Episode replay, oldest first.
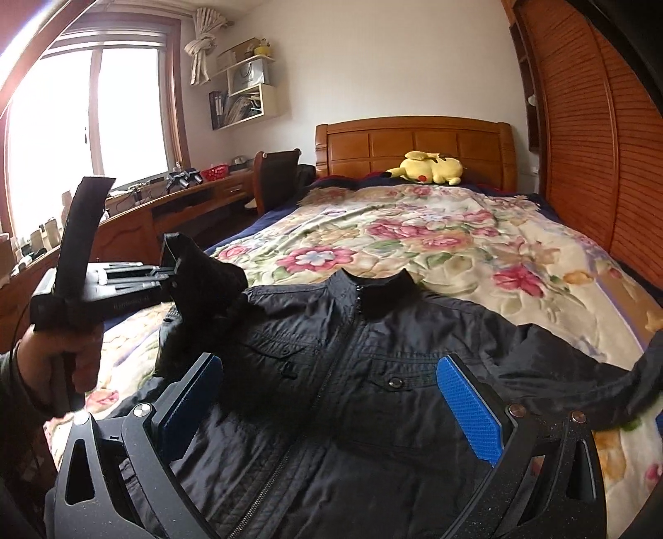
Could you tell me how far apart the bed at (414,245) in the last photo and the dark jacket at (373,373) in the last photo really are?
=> Approx. 0.36 m
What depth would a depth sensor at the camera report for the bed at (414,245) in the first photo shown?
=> Approx. 0.53 m
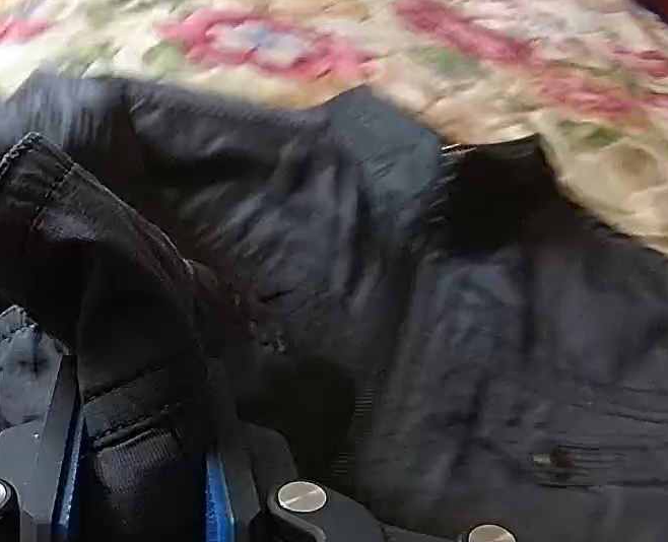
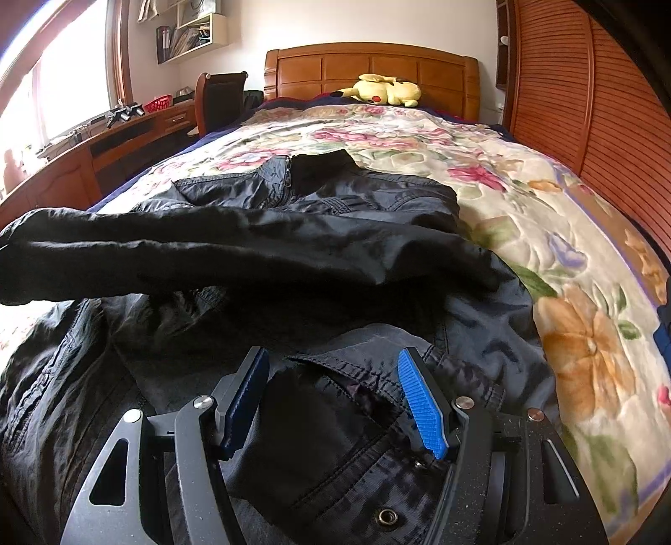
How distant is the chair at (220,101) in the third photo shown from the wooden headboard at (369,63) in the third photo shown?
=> Approx. 0.93 m
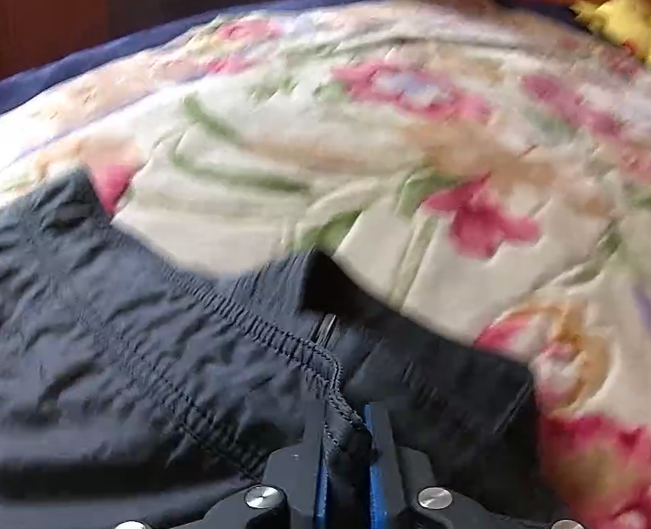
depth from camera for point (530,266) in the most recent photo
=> Approx. 0.34 m
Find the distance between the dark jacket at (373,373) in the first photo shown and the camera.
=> Approx. 0.23 m
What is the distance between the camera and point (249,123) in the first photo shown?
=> Approx. 1.85 m
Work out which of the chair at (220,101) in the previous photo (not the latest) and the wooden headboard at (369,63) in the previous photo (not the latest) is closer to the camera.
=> The chair
